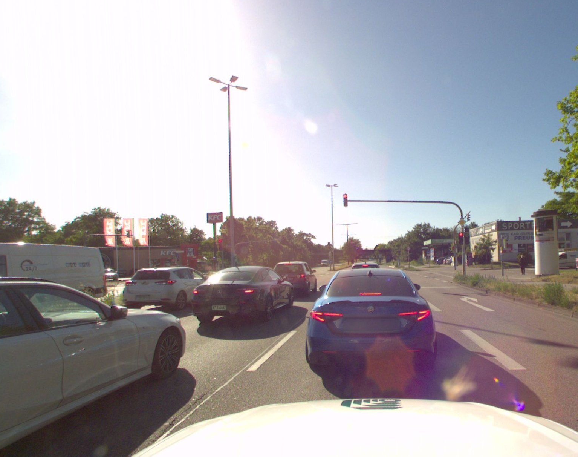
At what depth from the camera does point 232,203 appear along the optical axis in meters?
27.9

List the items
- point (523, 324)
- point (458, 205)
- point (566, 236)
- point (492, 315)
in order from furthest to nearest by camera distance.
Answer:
point (566, 236)
point (458, 205)
point (492, 315)
point (523, 324)

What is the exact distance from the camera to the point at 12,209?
89.5 meters

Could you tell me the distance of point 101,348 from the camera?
160 inches

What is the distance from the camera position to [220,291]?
9.19 metres

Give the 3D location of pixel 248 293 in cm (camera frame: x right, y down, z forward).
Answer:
(-86, 155, 911)

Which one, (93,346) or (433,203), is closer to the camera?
(93,346)

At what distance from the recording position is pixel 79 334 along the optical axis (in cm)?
392

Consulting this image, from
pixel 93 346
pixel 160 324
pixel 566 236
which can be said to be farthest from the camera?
pixel 566 236

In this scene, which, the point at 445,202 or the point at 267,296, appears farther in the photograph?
the point at 445,202

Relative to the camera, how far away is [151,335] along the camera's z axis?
494 cm

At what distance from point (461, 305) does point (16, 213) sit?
98.7 metres

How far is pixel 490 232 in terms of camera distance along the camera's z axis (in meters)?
53.0

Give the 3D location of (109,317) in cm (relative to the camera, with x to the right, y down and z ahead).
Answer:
(-190, 99, 449)

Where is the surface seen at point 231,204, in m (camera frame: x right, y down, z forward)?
(-3.69, -1.58, 27.72)

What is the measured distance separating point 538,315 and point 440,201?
15.6 m

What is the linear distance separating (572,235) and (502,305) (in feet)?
165

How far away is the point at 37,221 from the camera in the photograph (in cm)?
9161

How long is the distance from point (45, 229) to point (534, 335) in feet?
337

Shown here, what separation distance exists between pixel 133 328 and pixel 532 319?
8599mm

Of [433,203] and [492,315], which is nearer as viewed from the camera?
[492,315]

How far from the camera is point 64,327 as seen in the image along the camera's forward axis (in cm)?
382

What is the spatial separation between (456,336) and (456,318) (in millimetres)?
2445
